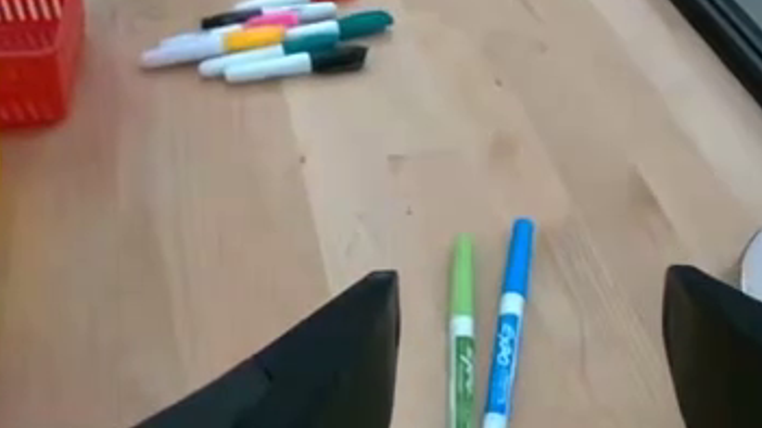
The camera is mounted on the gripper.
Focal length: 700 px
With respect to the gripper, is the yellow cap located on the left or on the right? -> To line up with the yellow cap, the gripper must shift left.
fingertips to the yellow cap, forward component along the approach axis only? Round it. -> The remaining forward travel before the fingers are even with the yellow cap is 13 in.
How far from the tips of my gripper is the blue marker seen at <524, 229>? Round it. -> Measured at the fingertips, my distance to the blue marker seen at <524, 229> is 9 in.
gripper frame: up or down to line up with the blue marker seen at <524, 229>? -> To aim directly at the blue marker seen at <524, 229>, the end effector must shift, in its own frame, down.
